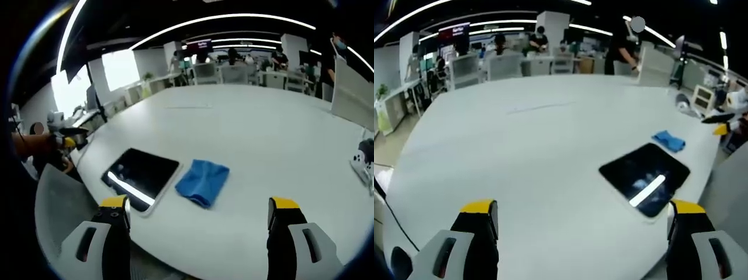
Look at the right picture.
Q1. How far do you reckon the surface at <515, 79> is from the surface at <608, 150> (mm)?
A1. About 948 mm.

Q2. How far do you reckon the surface at <578, 68> is from the cleaning cloth at <669, 141> (mm)?
A2. About 4243 mm.

Q3. How far do you reckon the surface at <533, 237> is from the surface at <557, 191> (mm)?
A3. About 101 mm.

Q4. How far do you reckon the surface at <562, 90> is from the surface at <473, 73> (mm)?
A4. About 1750 mm.

Q5. What's farther from the viewpoint: the surface at <578, 68> or the cleaning cloth at <669, 141>?
A5. The surface at <578, 68>.

Q6. Depth check: is the surface at <473, 73> in front of the surface at <515, 79> from the camera's point of view? (yes/no)
A6. No.

Q7. What is the distance between the camera and the surface at <533, 237> (mm)?
A7. About 194 mm.

Q8. Can you tell me which is farther away, the surface at <562, 90> or the surface at <557, 191>?
A8. The surface at <562, 90>.

